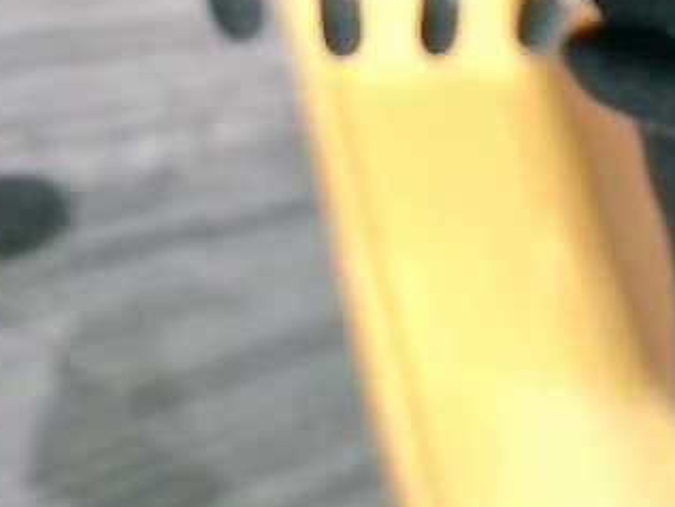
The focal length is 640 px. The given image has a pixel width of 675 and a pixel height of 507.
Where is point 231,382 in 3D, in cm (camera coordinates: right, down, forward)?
(-9.1, 10.9, 57.7)

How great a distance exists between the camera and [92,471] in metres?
0.547

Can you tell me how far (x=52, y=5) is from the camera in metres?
0.538

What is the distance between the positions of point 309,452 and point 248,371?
0.091 m

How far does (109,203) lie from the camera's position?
550mm

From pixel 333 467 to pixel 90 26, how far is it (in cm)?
44.0

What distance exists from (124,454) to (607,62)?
556 millimetres

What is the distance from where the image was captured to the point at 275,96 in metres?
0.588

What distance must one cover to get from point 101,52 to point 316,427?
0.378 meters

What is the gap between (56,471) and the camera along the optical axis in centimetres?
53.9

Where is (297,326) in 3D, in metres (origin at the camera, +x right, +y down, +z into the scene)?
(-0.035, 0.064, 0.592)

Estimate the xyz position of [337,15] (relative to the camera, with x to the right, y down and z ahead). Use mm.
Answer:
(0, -58, 151)

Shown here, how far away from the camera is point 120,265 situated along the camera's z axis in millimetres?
552

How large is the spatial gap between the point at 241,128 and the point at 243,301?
0.155 metres

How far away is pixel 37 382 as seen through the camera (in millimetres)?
535

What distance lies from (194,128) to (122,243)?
0.117 m

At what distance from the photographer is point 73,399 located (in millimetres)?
543

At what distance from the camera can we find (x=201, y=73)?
0.571 metres
